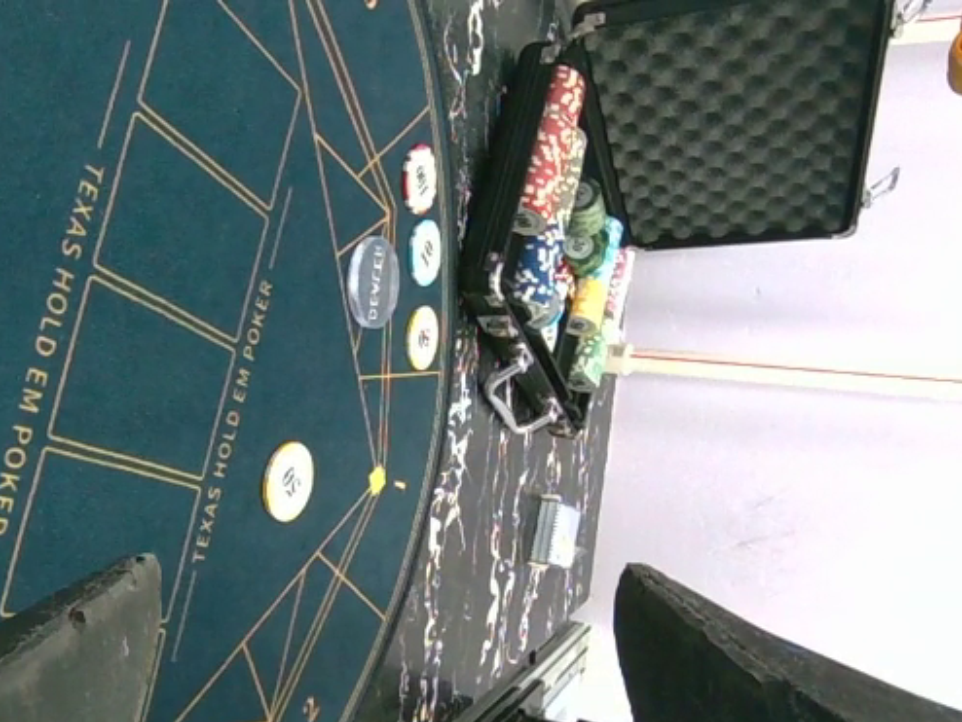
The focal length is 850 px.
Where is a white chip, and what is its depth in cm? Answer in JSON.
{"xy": [287, 481], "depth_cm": 42.6}
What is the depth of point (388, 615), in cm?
56.1
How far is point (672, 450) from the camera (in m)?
1.05
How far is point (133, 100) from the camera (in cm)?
30.1
